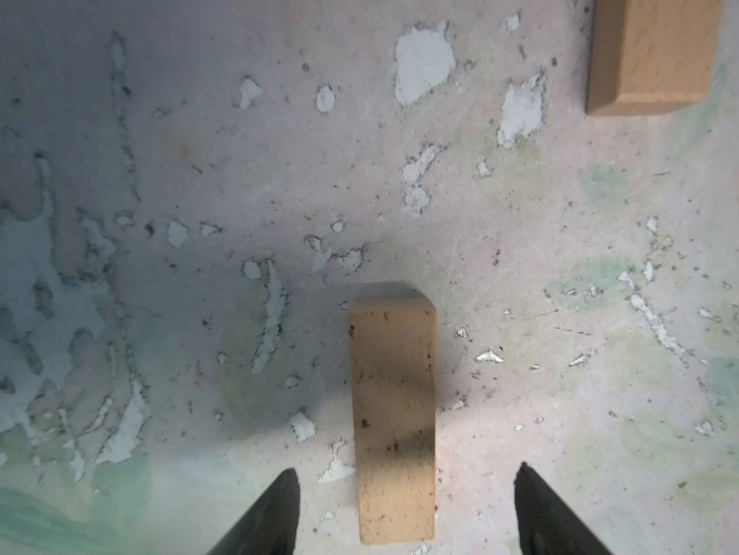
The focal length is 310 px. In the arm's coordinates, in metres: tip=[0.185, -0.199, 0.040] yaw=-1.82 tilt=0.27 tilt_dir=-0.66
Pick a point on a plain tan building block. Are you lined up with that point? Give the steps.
Plain tan building block: pixel (654, 39)
Spot straight below the gripper: (403, 440)
Offset right in the image ≈ 0.073 m
Offset up in the image ≈ 0.116 m
Image right, in the arm's axes = (cos(yaw), sin(yaw)) = (cos(-1.82), sin(-1.82)) = (-0.247, -0.969)
Image up, in the arm's axes = (-sin(yaw), cos(yaw)) = (0.969, -0.247)
Move = offset right · image right + offset up · image up = 0.073 · (-0.247, -0.969) + 0.116 · (0.969, -0.247) = (0.094, -0.099) m
Goal = tip + move = (0.185, -0.199) + (0.094, -0.099) = (0.279, -0.298) m
Distance to move = √(0.094² + (-0.099)²) = 0.137 m
Lined up (within 0.02 m)? 0.137 ≥ 0.02, so no
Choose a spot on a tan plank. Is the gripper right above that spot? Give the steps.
Tan plank: pixel (393, 326)
Spot straight below the gripper: (403, 440)
Offset right in the image ≈ -0.003 m
Offset up in the image ≈ 0.039 m
Image right, in the arm's axes = (cos(yaw), sin(yaw)) = (cos(-1.82), sin(-1.82)) = (-0.247, -0.969)
Image up, in the arm's axes = (-sin(yaw), cos(yaw)) = (0.969, -0.247)
Move = offset right · image right + offset up · image up = -0.003 · (-0.247, -0.969) + 0.039 · (0.969, -0.247) = (0.039, -0.007) m
Goal = tip + move = (0.185, -0.199) + (0.039, -0.007) = (0.224, -0.206) m
Distance to move = √(0.039² + (-0.007)²) = 0.040 m
Lined up (within 0.02 m)? 0.040 ≥ 0.02, so no
